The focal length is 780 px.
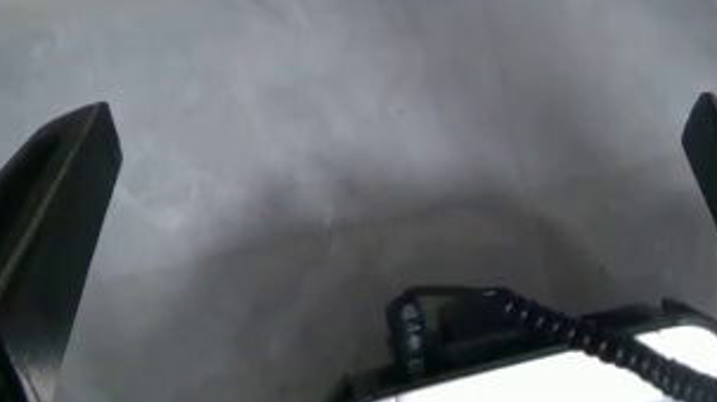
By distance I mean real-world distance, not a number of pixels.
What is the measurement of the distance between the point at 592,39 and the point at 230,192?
0.376 m

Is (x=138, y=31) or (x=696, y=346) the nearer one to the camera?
(x=696, y=346)

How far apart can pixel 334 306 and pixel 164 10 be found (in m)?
0.318

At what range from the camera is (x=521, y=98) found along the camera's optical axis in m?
0.740

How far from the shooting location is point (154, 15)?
0.704 meters

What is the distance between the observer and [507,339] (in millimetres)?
503

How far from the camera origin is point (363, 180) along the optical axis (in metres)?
0.733

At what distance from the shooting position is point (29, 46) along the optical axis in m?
0.708

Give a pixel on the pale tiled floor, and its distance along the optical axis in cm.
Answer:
(301, 81), 72.9 cm

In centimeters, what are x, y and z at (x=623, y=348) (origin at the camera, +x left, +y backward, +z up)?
(-16.0, -47.5, -8.9)

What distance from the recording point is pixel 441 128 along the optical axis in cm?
73.6

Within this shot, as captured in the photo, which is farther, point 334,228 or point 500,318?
point 334,228

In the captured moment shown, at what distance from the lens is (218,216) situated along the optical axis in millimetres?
731

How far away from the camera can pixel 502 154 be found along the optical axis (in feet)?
2.435

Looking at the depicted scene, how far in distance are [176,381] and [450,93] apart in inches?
14.96

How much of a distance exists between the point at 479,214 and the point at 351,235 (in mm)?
124

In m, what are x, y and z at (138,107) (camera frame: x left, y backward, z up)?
(0.207, -0.722, 0.088)

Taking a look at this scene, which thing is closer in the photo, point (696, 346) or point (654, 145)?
point (696, 346)
